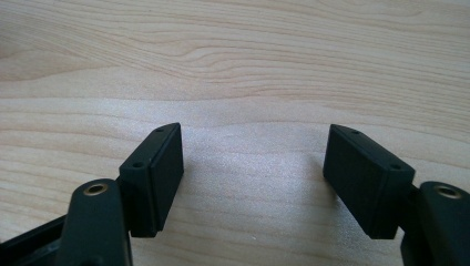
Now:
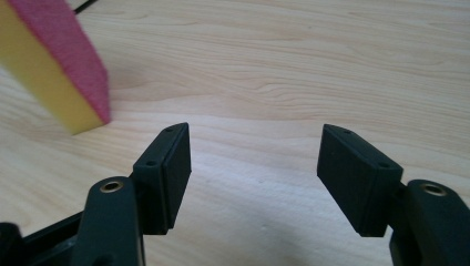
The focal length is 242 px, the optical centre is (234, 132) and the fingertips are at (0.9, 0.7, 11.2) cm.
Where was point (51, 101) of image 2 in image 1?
out of view
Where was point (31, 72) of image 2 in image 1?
out of view
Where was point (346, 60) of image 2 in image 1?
[304, 12]
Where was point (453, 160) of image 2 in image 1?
[440, 142]
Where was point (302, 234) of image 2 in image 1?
out of view
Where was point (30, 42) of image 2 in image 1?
out of view
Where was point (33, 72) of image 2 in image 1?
out of view
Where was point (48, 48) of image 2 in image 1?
out of view
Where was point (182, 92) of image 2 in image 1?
[73, 65]
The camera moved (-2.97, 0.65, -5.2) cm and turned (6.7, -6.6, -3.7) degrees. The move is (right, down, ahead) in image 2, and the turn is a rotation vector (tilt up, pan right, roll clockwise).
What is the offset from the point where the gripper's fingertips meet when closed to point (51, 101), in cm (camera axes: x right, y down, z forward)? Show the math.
In image 1: out of view, so can't triangulate
Estimated depth ≈ 15.4 cm
Right of the camera ≈ -11.8 cm
Down from the camera ≈ -2.0 cm
Offset = (right, down, depth) - fingertips = (-11.8, -2.0, 15.4) - (0.9, 0.7, 11.2) = (-12.7, -2.7, 4.2) cm
Between the fingers? no
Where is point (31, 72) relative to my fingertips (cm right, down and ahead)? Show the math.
In image 1: out of view, so can't triangulate
Estimated depth ≈ 13.7 cm
Right of the camera = (x - centre x) × depth / focal length = (31 - 234) × 13.7 / 242 = -11.5 cm
Down from the camera = (y - centre y) × depth / focal length = (72 - 132) × 13.7 / 242 = -3.4 cm
Offset = (right, down, depth) - fingertips = (-11.5, -3.4, 13.7) - (0.9, 0.7, 11.2) = (-12.4, -4.1, 2.5) cm
Between the fingers? no
